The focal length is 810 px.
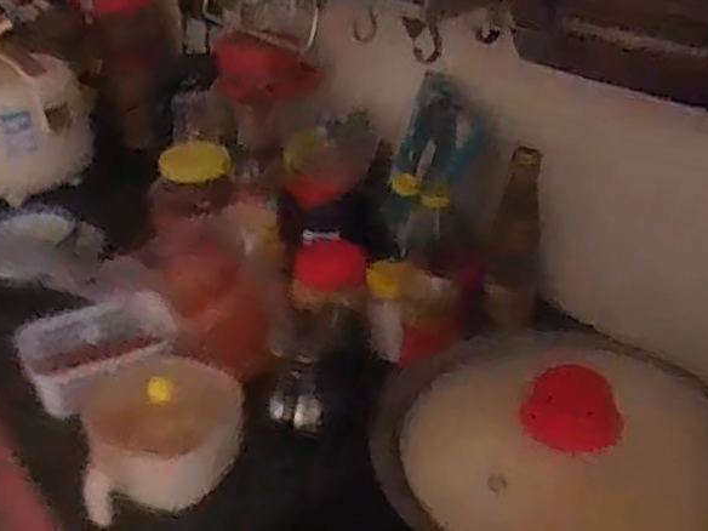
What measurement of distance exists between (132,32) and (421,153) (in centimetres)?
76.7

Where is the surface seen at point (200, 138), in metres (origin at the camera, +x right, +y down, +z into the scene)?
(-0.204, -0.169, 1.064)

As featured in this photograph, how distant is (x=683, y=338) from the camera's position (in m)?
1.02

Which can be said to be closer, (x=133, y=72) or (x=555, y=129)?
(x=555, y=129)

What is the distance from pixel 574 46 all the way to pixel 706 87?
6.88 inches

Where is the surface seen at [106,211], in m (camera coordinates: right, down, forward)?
(-0.487, -0.106, 1.561)

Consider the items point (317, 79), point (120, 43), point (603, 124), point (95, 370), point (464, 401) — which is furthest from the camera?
point (120, 43)

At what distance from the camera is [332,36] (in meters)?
1.17

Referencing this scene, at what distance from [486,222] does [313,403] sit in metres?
0.29

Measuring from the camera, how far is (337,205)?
1.04m

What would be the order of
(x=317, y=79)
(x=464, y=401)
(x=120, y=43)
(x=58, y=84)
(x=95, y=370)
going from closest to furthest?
(x=464, y=401) < (x=95, y=370) < (x=317, y=79) < (x=58, y=84) < (x=120, y=43)

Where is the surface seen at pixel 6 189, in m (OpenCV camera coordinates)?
(-0.558, -0.122, 1.270)

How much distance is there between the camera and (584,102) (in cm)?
96.8

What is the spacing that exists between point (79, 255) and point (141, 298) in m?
0.24

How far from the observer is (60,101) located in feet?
4.31

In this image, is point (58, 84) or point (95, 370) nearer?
point (95, 370)

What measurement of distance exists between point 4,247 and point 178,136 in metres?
0.30

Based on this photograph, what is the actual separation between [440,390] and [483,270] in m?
0.33

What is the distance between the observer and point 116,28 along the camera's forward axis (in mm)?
1500

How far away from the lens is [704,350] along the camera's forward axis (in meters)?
1.02

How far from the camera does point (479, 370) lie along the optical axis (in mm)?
659

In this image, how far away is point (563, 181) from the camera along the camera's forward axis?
41.41 inches

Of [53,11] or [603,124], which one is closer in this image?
[603,124]
